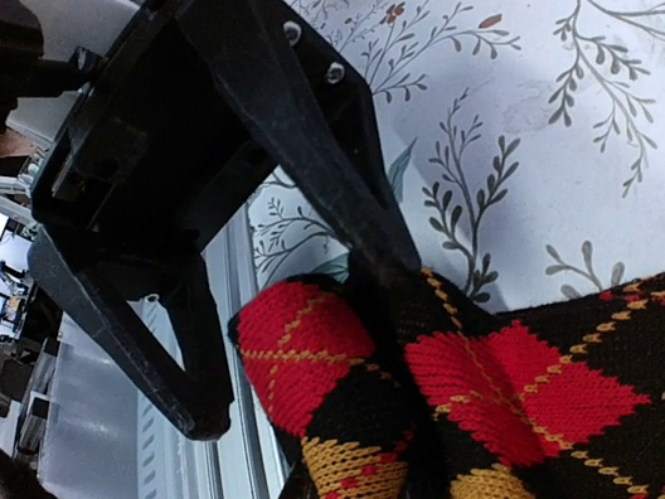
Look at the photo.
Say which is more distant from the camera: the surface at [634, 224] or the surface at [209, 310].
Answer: The surface at [209, 310]
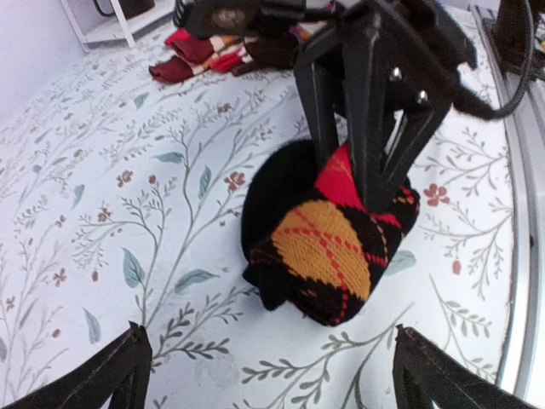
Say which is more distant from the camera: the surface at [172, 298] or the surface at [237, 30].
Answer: The surface at [172, 298]
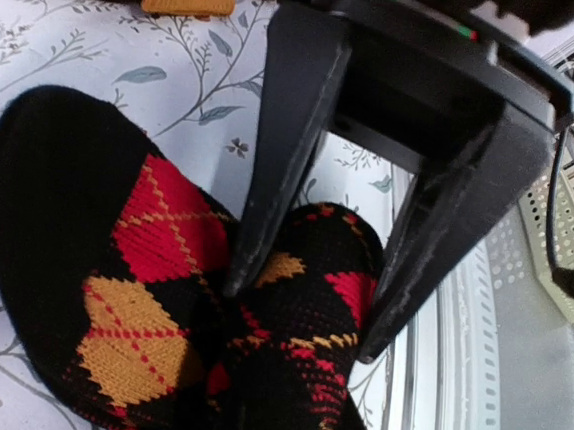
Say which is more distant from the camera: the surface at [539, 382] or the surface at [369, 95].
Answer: The surface at [539, 382]
